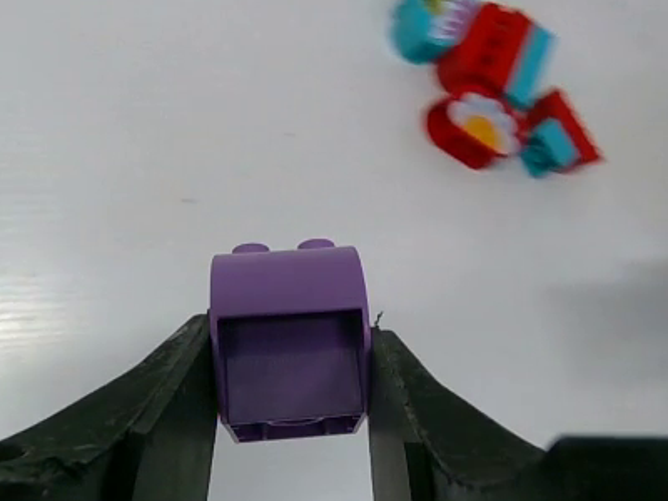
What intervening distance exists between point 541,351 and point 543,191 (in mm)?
118

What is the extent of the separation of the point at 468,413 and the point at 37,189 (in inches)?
12.39

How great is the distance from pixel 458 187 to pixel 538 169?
2.65 inches

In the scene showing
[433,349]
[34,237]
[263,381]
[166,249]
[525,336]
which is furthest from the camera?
[525,336]

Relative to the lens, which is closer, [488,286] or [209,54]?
[209,54]

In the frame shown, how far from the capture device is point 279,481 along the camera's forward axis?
0.38m

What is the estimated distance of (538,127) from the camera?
0.46 meters

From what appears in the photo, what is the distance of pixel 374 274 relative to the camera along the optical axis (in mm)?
421

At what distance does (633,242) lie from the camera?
20.38 inches

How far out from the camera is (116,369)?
348mm

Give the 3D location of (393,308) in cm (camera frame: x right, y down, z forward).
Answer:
(3.8, 3.7, 42.2)

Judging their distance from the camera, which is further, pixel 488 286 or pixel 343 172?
pixel 488 286

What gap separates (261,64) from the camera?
41.1cm

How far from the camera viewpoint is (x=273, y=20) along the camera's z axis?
41.9 cm

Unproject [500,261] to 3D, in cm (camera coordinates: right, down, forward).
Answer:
(11.6, 0.8, 46.2)

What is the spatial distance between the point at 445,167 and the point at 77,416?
0.39 metres

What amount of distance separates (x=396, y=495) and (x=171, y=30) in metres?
0.35

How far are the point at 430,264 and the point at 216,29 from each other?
0.20m

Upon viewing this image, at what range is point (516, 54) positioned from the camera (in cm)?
45.6

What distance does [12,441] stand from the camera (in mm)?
79

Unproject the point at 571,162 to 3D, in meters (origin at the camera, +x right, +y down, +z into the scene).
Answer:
(0.170, -0.063, 0.473)

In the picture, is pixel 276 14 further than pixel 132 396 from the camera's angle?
Yes

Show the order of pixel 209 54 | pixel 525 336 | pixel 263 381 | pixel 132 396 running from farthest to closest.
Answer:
pixel 525 336
pixel 209 54
pixel 263 381
pixel 132 396
